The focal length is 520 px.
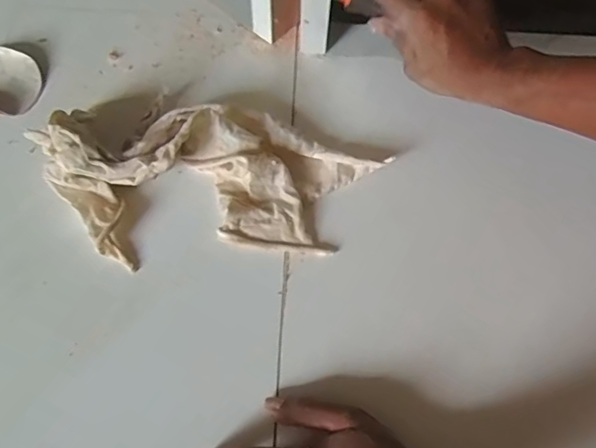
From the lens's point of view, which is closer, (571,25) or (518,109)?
(518,109)

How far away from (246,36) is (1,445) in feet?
1.522

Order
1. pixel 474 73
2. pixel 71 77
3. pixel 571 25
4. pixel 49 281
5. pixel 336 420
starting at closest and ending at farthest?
pixel 336 420, pixel 474 73, pixel 49 281, pixel 71 77, pixel 571 25

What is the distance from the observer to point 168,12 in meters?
0.604

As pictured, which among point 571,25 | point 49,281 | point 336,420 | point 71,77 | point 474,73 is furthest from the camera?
point 571,25

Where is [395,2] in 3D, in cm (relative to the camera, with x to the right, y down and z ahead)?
(8.5, -19.2, 45.0)

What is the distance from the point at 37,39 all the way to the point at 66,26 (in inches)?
1.37

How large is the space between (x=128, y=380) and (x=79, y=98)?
298 millimetres

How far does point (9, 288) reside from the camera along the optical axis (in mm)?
476

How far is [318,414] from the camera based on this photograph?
0.401 metres

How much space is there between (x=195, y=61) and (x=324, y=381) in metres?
0.370

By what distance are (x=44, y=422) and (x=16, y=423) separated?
0.070ft

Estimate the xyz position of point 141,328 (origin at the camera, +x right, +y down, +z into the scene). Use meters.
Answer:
(-0.149, 0.099, 0.494)

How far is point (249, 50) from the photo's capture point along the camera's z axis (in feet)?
1.913

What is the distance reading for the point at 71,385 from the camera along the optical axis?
45.5 centimetres

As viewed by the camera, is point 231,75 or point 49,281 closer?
point 49,281

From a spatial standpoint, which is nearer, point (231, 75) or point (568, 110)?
point (568, 110)

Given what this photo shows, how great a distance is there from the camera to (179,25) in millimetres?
595

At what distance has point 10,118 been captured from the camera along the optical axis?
1.763ft

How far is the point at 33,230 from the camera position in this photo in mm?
500

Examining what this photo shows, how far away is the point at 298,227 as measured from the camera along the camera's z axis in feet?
1.585

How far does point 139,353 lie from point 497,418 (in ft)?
1.075

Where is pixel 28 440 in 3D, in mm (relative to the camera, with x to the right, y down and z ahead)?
(-220, 176, 424)
